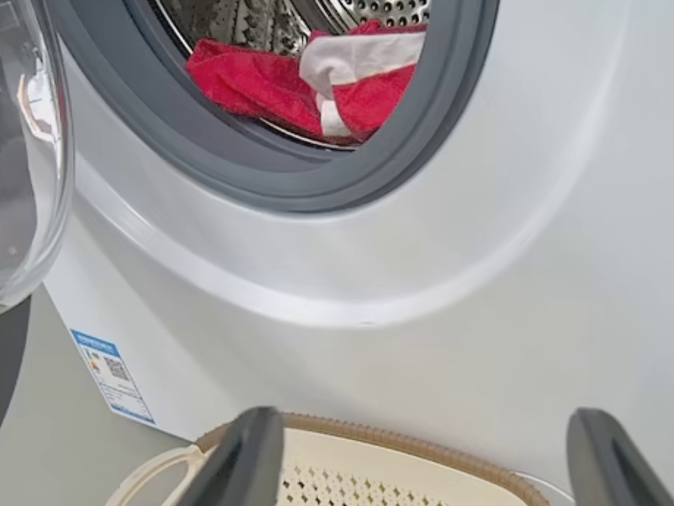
How far back from the lens is the white washing machine at x=576, y=150? Answer in centimetres.
36.1
How far away from the viewer does pixel x=405, y=62 sit? Answer in centimetres.
48.6
Which is nearest the camera out of pixel x=400, y=489 and pixel x=583, y=145?
pixel x=583, y=145
Checking: how far is pixel x=465, y=299 from my camera right now? Answer in centimetres.
43.5
What's the camera's distance to pixel x=400, y=88? Answer in centimetres.
48.9
Compare the depth of pixel x=252, y=229 and pixel x=651, y=412. Which is farther?
pixel x=252, y=229
Please estimate how far pixel x=400, y=489 lies from the white washing machine at x=576, y=150. Answer in centimetres.
30.8
